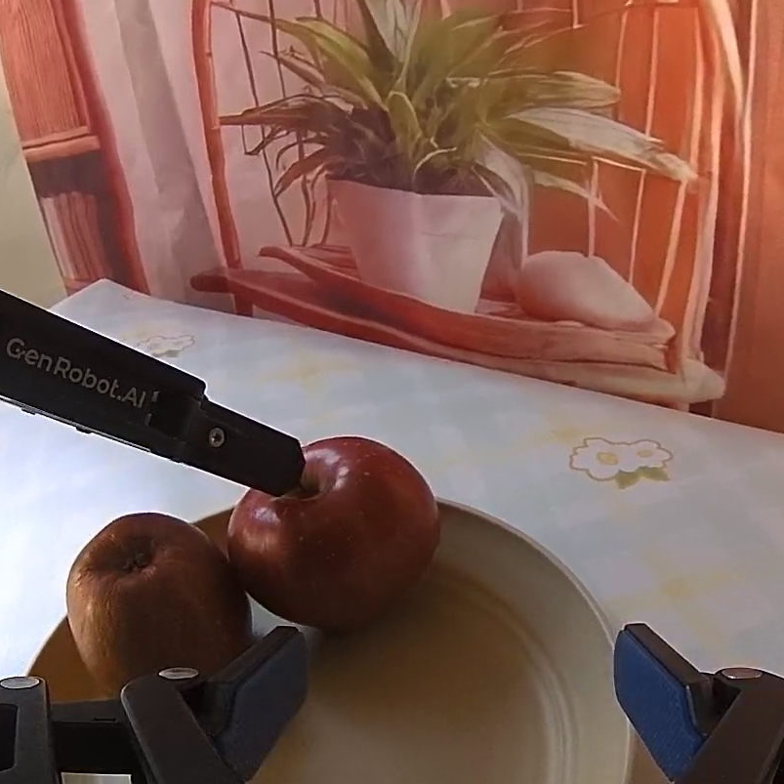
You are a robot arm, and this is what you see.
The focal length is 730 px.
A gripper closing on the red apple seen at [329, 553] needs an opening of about 0.046 metres.
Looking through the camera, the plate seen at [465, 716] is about 0.214 metres away.
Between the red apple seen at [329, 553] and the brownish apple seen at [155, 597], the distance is 0.054 metres.
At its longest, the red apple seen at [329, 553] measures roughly 0.065 metres.
